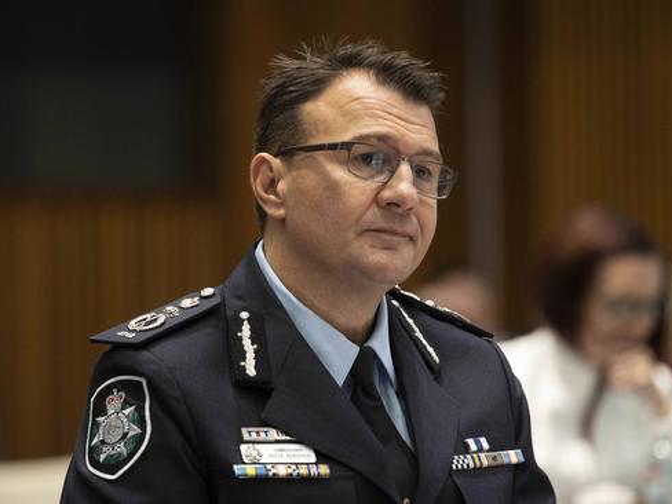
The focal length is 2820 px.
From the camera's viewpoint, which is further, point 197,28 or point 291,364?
point 197,28

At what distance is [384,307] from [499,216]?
39.9ft

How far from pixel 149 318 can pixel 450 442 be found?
562 millimetres

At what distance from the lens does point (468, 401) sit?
16.6 feet

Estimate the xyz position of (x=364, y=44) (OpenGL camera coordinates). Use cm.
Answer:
(5, 37, -509)

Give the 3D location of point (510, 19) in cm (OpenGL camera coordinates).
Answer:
(108, 143, -1741)

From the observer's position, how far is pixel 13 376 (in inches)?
634

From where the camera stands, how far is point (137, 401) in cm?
445

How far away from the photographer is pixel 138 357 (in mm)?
4503

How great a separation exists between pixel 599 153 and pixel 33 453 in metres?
4.00

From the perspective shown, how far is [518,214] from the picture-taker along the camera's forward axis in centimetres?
1732

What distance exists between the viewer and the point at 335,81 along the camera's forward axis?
487cm

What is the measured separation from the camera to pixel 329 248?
15.6 ft

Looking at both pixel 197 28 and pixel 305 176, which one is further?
pixel 197 28

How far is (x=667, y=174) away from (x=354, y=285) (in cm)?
1290

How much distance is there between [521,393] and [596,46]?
40.0 feet

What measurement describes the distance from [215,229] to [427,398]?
11866 millimetres

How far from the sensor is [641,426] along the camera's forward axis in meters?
8.35

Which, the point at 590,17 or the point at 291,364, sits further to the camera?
the point at 590,17

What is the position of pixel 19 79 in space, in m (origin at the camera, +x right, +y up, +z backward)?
(-1.77, 0.97, -15.84)

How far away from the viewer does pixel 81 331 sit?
1628 centimetres
